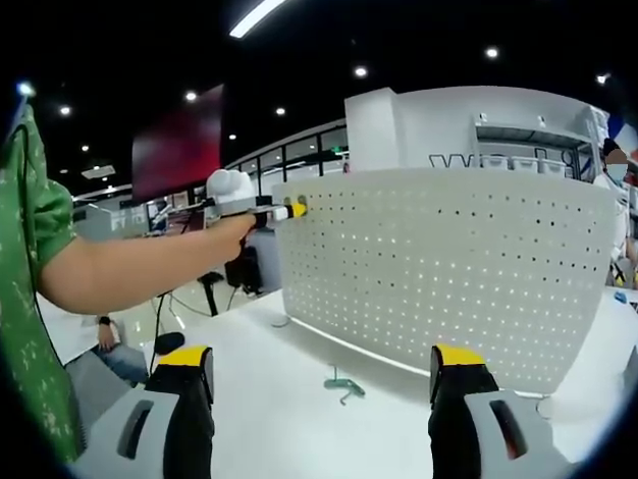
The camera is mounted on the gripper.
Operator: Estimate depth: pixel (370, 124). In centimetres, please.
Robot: 245.9 centimetres
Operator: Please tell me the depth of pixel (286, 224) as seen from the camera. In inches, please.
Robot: 20.2 inches
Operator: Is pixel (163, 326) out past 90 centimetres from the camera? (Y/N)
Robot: Y
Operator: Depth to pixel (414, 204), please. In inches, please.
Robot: 11.8 inches
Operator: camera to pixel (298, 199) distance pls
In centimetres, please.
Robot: 46.7 centimetres
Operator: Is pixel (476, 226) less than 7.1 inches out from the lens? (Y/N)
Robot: N
